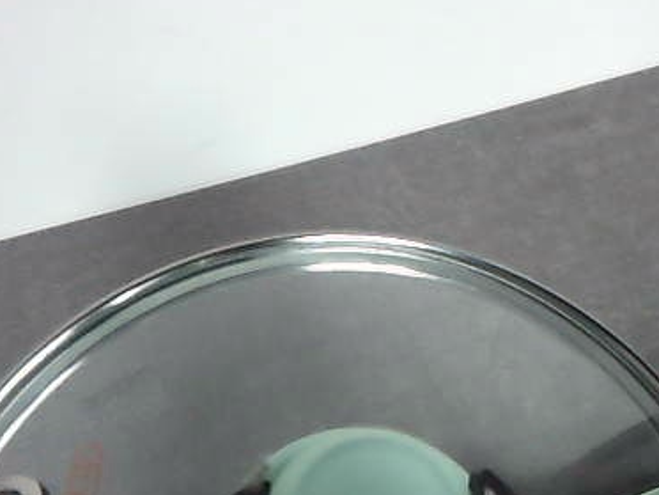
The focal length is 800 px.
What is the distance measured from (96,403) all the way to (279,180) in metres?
0.41

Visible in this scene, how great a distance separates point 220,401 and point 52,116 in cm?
35.3

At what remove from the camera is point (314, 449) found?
0.11 metres

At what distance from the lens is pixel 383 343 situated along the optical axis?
179 mm

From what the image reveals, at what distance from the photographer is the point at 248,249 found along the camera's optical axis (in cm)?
17.8

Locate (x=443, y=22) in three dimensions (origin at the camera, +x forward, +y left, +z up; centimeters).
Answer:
(53.4, -7.5, 14.6)

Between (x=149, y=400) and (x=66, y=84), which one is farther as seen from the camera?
(x=66, y=84)

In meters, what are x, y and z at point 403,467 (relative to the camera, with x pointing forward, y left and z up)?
(0.110, -0.010, -0.031)

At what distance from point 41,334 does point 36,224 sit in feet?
0.28

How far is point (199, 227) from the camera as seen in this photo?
1.771 ft

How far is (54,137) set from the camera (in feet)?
1.61

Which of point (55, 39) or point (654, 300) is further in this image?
point (654, 300)

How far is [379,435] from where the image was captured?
113mm

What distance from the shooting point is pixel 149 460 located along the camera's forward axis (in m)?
0.16

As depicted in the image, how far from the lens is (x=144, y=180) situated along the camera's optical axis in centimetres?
54.1

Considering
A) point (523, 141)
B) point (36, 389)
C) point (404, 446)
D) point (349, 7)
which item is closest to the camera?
point (404, 446)

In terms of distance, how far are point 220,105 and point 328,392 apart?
0.37 meters

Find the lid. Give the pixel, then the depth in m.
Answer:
(325, 343), 0.178 m
